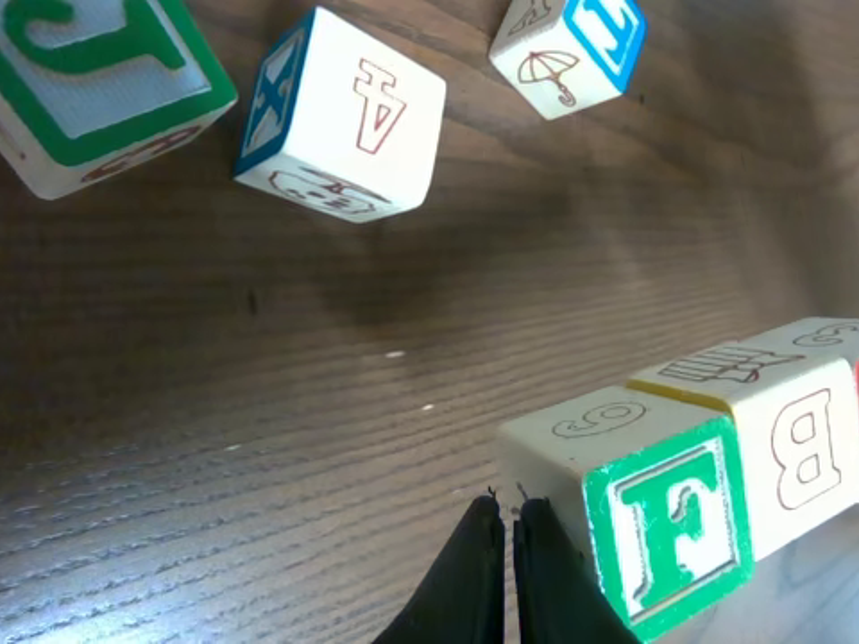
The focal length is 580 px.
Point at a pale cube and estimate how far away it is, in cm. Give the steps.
Position in the image: (784, 392)
Opposite edges: (717, 347), (840, 512)
Size in pixels = √((840 − 717)² + (512 − 347)²) = 206 px
Physical size ≈ 3.8 cm
Depth = focal length × physical size / size in pixels = 580 × 3.8 / 206 = 10.7 cm
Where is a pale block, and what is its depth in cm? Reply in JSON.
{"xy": [569, 43], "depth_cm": 15.5}
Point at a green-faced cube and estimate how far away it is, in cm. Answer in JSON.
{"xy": [88, 81], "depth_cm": 8.2}
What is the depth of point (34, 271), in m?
0.102
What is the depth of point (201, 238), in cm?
12.0
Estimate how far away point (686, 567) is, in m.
0.089
